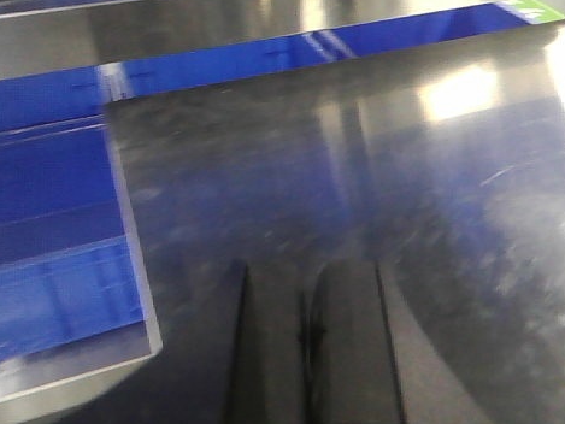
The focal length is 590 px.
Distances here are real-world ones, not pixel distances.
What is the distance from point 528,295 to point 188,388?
35.1 centimetres

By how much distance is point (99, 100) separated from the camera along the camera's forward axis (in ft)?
3.64

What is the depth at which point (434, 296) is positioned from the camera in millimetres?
385

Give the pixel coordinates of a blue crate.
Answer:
(16, 259)

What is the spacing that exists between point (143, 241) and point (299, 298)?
1.127ft

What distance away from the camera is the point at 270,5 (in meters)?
0.62

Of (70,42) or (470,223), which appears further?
(70,42)

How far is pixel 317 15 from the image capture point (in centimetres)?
64.6

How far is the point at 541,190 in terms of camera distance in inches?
18.63

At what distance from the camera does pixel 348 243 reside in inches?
16.85

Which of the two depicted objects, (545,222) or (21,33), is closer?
(545,222)

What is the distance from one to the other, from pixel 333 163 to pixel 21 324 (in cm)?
50.7

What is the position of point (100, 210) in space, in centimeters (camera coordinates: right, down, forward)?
(-27.5, -0.3, 91.0)

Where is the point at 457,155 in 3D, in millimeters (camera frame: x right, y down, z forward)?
(153, -49, 518)

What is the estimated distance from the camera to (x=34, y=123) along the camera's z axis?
42.38 inches

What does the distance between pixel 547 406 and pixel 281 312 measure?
0.27 metres

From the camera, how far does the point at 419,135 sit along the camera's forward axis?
0.55m

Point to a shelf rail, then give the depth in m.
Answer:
(281, 11), 0.628 m

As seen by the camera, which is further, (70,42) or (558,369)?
(70,42)
